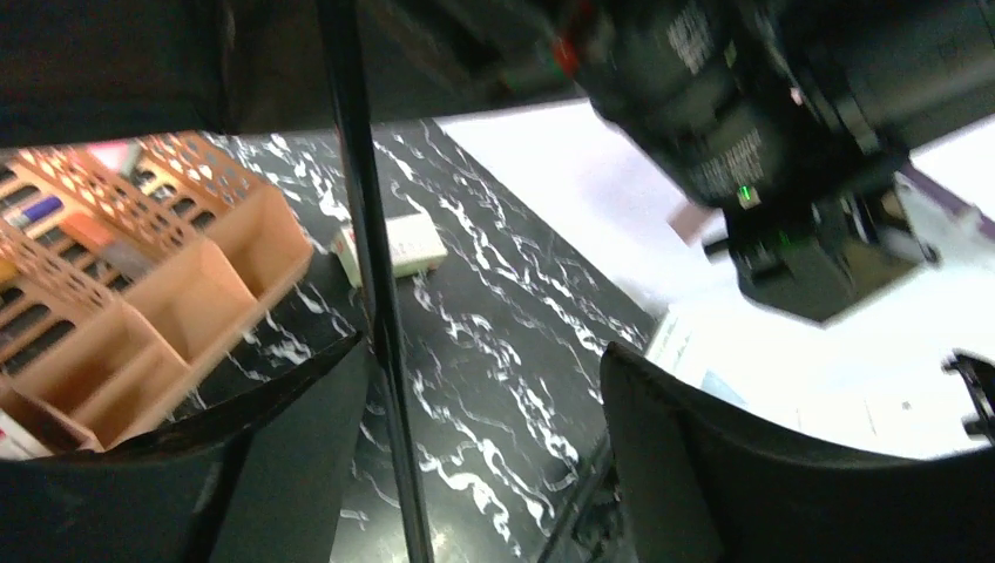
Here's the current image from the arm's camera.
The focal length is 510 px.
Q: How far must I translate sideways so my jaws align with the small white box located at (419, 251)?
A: 0.076 m left.
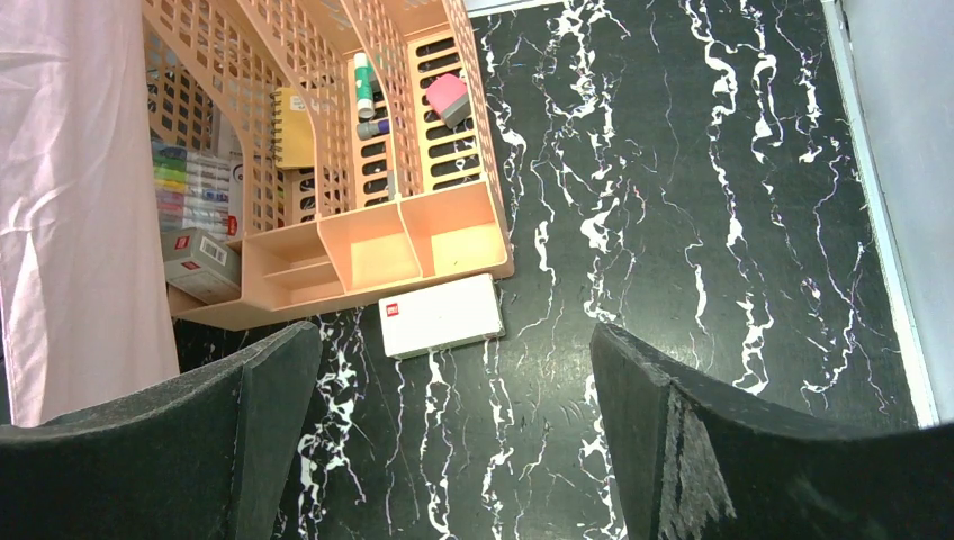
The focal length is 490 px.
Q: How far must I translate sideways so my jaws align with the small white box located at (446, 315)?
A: 0.019 m left.
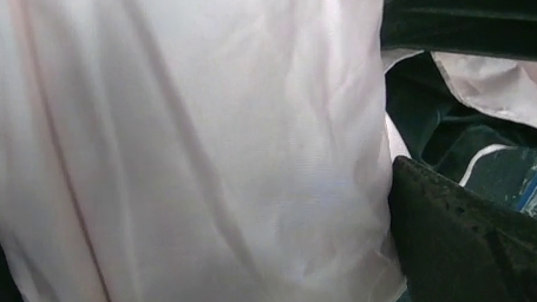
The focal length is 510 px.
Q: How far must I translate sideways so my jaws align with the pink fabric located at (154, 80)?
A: 0.013 m left.
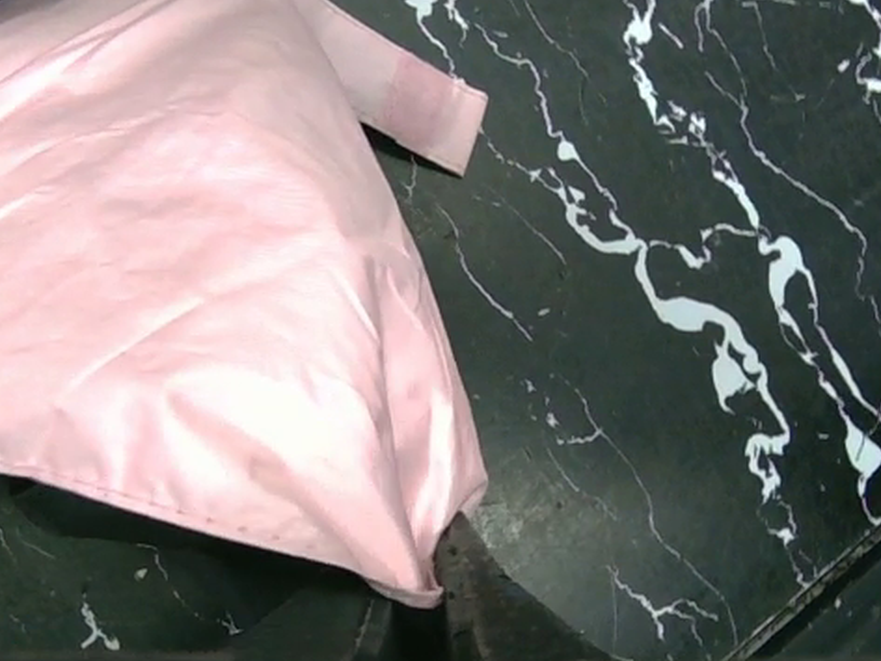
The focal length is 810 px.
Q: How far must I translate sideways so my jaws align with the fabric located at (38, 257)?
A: 0.067 m left.
